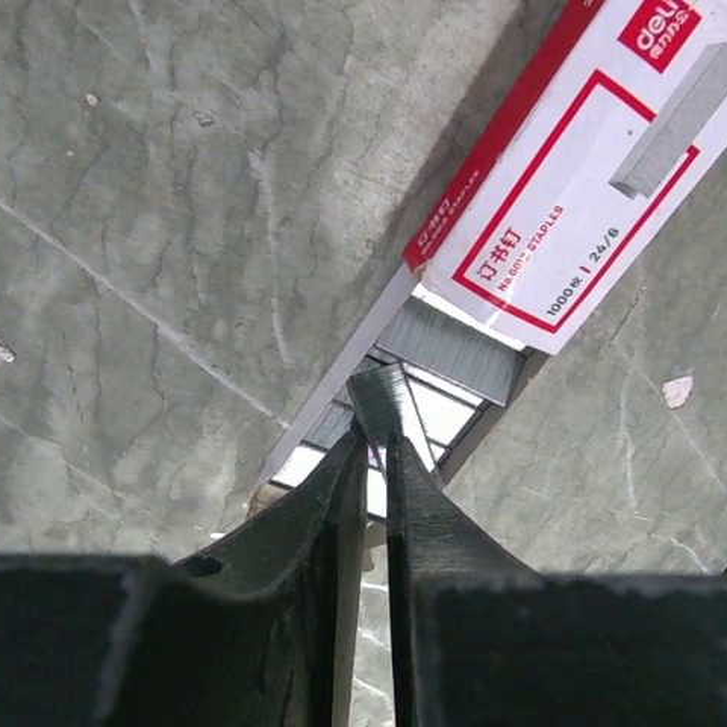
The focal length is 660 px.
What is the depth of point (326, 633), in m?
0.081
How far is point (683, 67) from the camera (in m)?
0.107
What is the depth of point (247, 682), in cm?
5.3
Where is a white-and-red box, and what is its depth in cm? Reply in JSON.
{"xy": [652, 74], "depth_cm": 10.7}
